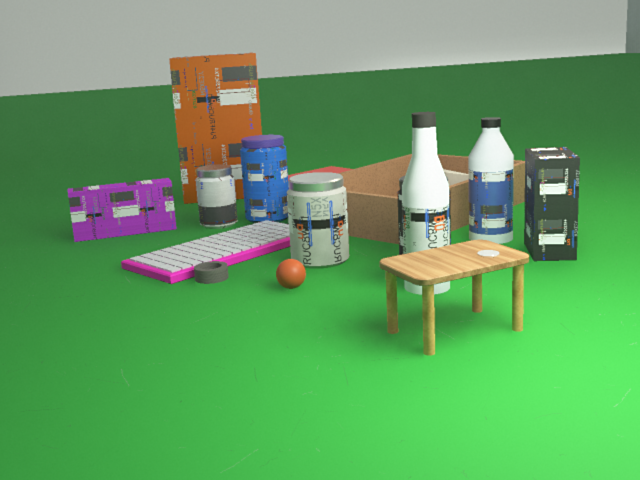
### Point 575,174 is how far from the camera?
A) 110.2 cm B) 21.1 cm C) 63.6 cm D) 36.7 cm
A

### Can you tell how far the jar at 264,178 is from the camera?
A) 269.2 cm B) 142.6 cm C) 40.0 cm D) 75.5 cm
B

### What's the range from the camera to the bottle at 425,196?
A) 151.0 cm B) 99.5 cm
B

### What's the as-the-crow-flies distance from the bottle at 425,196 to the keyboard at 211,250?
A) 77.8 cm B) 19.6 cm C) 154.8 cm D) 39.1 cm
D

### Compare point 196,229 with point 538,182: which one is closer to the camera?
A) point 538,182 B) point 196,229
A

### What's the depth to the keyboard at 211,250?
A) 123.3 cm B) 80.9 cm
A

